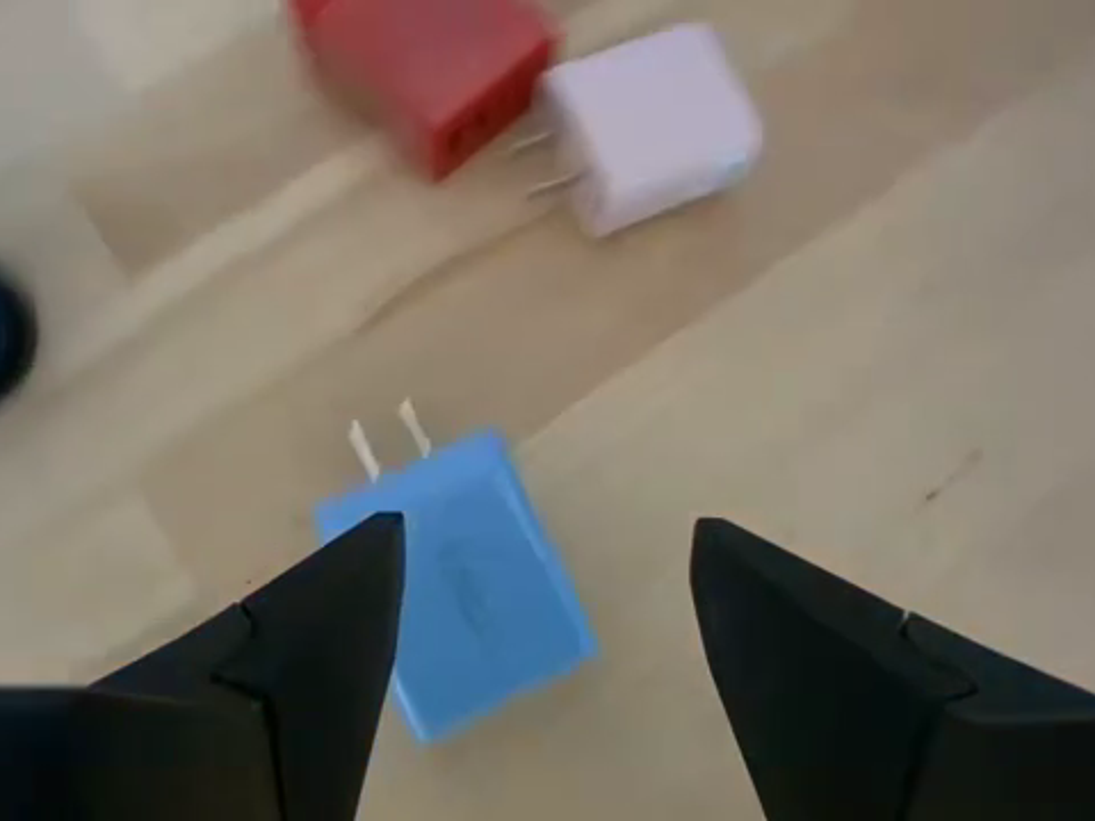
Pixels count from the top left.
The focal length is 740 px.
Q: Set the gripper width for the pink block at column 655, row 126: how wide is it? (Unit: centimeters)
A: 4.9 cm
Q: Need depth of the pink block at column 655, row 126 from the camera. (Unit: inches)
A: 7.2 in
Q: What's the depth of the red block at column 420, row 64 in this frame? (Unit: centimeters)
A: 18.2 cm
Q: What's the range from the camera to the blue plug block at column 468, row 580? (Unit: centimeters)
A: 15.8 cm
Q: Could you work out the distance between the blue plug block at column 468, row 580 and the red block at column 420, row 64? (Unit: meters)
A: 0.125 m
